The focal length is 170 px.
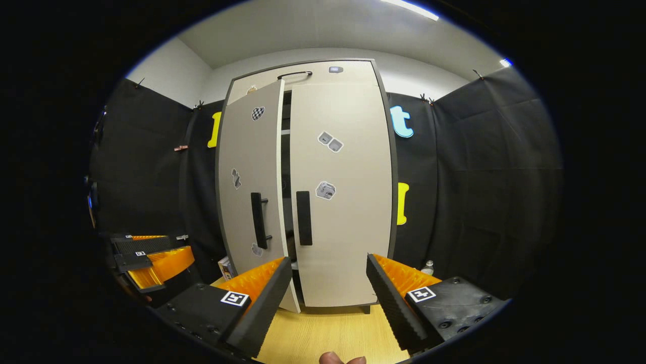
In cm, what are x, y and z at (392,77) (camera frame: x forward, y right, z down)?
(102.6, 60.2, -109.0)

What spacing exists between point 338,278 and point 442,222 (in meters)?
0.938

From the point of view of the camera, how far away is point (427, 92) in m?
0.999

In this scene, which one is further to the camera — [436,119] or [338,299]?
[436,119]

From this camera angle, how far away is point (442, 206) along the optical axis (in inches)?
36.19

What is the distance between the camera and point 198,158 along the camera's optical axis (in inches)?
35.63

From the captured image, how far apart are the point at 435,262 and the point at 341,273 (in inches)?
38.76

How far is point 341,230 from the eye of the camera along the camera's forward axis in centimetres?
39.5

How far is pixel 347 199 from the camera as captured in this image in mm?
390

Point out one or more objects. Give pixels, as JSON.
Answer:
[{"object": "pale wood-grain floor", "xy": [328, 336]}]

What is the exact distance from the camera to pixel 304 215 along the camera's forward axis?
387mm

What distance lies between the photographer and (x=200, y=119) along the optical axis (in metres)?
0.904

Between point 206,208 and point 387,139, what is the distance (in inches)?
46.17

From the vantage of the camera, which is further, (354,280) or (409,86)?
(409,86)

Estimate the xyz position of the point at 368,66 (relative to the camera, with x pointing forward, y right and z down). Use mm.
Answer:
(385, 147, -453)

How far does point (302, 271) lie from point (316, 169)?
334 millimetres

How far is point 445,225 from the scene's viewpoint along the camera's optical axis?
33.97 inches

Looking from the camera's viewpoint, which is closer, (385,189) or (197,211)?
(385,189)
